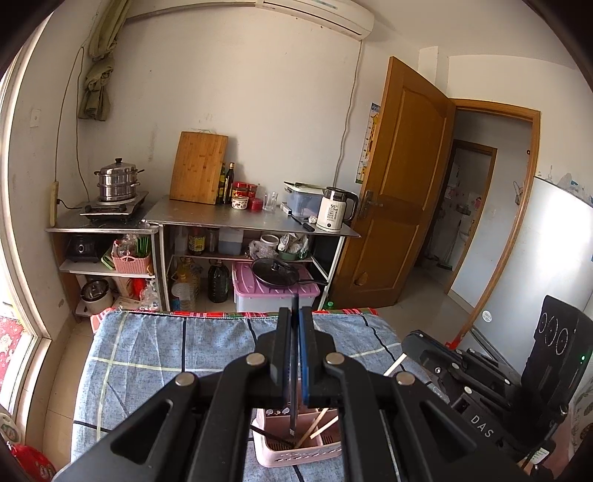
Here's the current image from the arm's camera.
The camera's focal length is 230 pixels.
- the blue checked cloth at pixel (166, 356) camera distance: 1.3 feet
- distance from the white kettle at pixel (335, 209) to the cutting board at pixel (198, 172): 2.8 feet
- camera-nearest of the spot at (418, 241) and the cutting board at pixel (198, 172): the cutting board at pixel (198, 172)
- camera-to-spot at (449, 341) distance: 5.4 feet
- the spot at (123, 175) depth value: 2.9 feet
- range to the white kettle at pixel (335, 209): 4.0 feet
